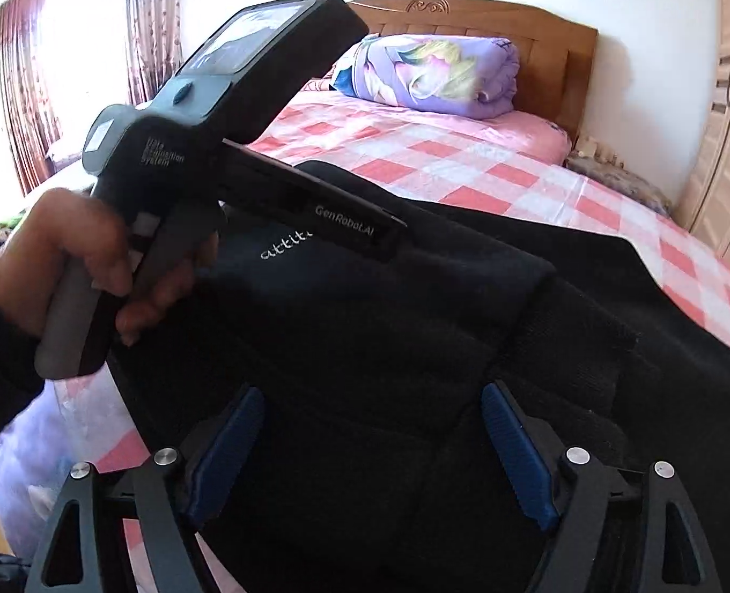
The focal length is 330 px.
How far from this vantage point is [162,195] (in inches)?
3.73

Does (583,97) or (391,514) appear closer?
(391,514)

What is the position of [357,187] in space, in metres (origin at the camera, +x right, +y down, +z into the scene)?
(-0.005, -0.075, 0.220)

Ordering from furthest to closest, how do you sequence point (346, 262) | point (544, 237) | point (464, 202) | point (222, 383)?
point (464, 202) > point (544, 237) > point (346, 262) > point (222, 383)

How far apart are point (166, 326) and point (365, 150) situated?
33.1cm

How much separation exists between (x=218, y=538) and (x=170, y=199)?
124mm

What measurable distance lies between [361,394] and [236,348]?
2.41 inches

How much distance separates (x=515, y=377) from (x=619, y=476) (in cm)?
6.5

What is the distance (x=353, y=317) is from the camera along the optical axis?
141 millimetres

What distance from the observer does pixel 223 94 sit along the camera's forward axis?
0.09m

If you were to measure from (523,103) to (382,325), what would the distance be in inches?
61.93

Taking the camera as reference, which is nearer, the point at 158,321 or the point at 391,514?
the point at 391,514

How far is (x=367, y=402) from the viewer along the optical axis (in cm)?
11.8

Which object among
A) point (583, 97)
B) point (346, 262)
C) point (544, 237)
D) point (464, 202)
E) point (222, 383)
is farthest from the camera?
point (583, 97)

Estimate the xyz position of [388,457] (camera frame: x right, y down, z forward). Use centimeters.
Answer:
(0.8, 5.5, 10.3)

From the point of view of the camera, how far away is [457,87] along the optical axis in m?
0.91

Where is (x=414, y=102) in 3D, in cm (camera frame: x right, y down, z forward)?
(17.5, -70.3, 104.0)

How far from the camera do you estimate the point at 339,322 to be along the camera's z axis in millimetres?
140

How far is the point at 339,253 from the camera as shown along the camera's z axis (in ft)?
0.57

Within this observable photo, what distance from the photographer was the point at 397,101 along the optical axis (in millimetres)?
1083

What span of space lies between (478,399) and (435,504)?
42 millimetres

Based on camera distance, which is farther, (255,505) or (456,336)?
(456,336)

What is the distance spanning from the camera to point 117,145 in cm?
7.0
